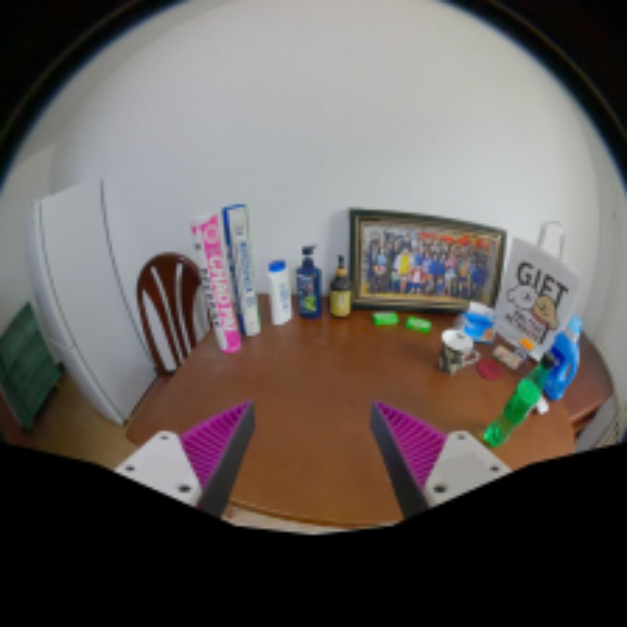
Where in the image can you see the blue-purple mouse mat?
Blue-purple mouse mat not found

Which one is more distant from the lens: the round wooden table at (309, 379) or the point at (401, 401)?
The round wooden table at (309, 379)

Check whether the camera can see a wooden chair. Write 1 for yes and 0 for no.
1

